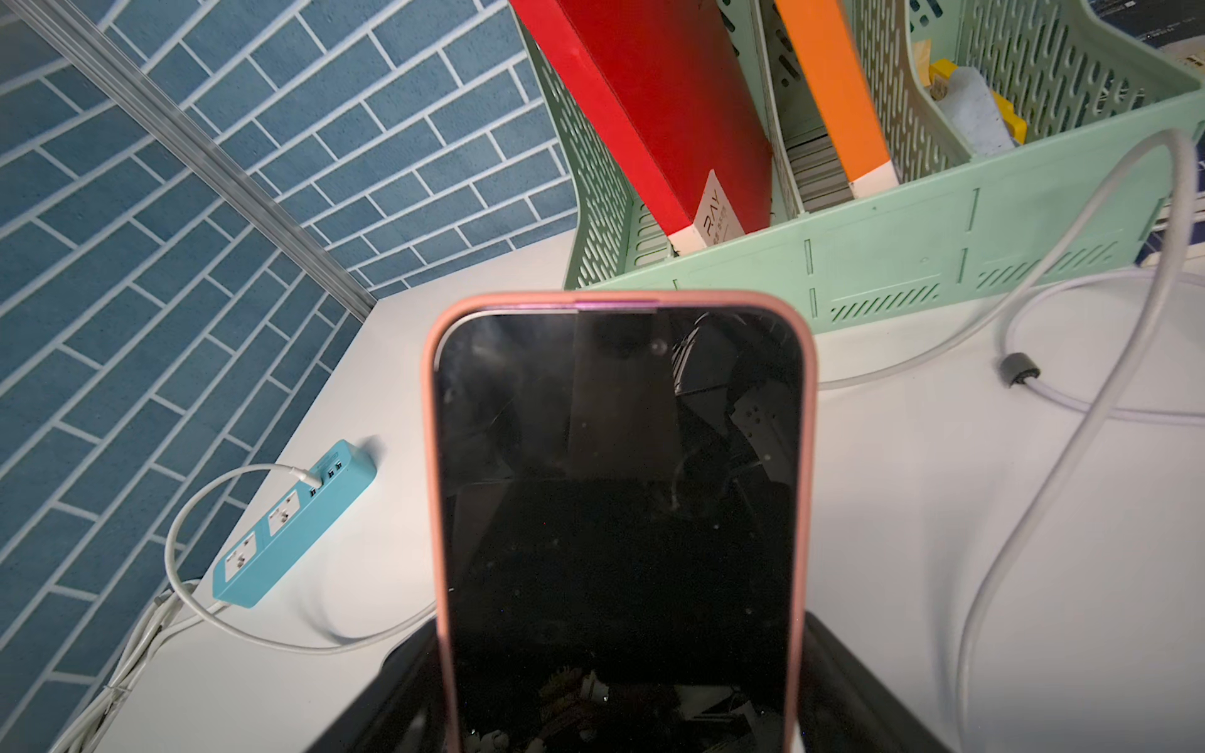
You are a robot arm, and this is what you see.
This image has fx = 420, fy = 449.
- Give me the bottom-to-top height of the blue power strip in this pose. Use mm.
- Roughly 32 millimeters
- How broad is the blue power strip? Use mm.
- Roughly 52 millimeters
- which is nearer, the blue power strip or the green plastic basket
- The green plastic basket
